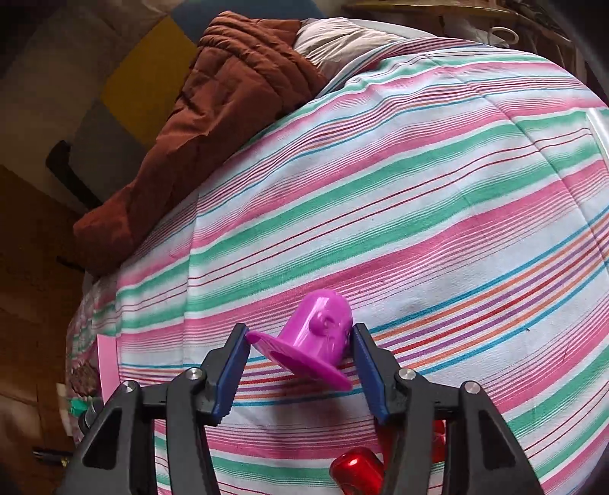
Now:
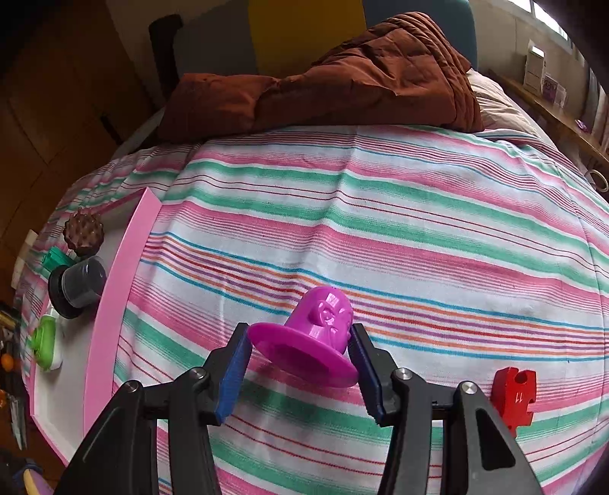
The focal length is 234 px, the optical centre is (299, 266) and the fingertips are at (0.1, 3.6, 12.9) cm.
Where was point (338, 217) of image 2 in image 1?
[194, 304]
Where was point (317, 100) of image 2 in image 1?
[158, 187]
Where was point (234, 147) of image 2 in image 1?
[135, 264]
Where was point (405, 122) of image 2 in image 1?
[239, 145]
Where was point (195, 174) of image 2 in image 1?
[120, 306]
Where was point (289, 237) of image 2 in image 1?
[175, 338]
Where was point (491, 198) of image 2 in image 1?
[333, 173]
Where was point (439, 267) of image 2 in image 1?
[276, 312]
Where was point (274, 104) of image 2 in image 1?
[135, 214]
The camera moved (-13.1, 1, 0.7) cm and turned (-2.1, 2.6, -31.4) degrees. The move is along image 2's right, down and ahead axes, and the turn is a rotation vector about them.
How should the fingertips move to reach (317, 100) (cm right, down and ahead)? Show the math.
Match in image 1: (158, 187)
Lens distortion: too large to triangulate
Depth ≈ 22.3 cm
Right of the camera ≈ 2.1 cm
Down from the camera ≈ -19.3 cm
Offset = (right, down, depth) - fingertips = (2.1, -19.3, 22.3) - (0.1, 3.6, 12.9) = (2.0, -22.9, 9.4) cm
Between the fingers? no
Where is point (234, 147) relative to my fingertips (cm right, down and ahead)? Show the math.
Match in image 1: (135, 264)
Lens distortion: too large to triangulate
Depth ≈ 25.8 cm
Right of the camera ≈ -8.1 cm
Down from the camera ≈ -14.7 cm
Offset = (right, down, depth) - fingertips = (-8.1, -14.7, 25.8) - (0.1, 3.6, 12.9) = (-8.2, -18.3, 12.9) cm
Between the fingers? no
